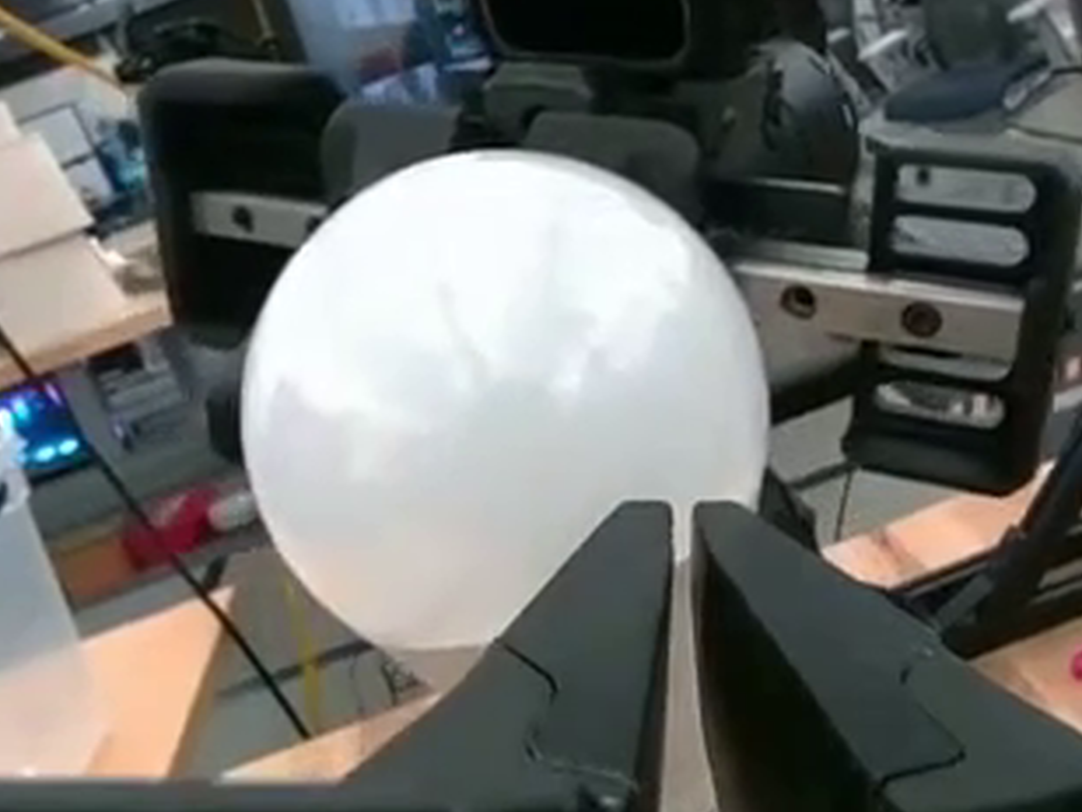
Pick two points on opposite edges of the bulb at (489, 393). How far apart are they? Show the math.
Actual span ~ 6.0 cm
Opposite edges: (262, 519), (722, 266)
Span in the image = sqrt((722 - 262)**2 + (519 - 266)**2) = 525 px
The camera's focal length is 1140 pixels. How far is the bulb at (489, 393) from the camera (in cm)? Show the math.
Depth = focal length * actual span / span in the image = 1140 * 6.0 / 525 = 13.0 cm
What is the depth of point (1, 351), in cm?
226.9
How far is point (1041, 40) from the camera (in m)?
4.298
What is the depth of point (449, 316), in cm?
12.6
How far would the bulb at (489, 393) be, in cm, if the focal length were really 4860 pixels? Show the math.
Depth = focal length * actual span / span in the image = 4860 * 6.0 / 525 = 55.5 cm
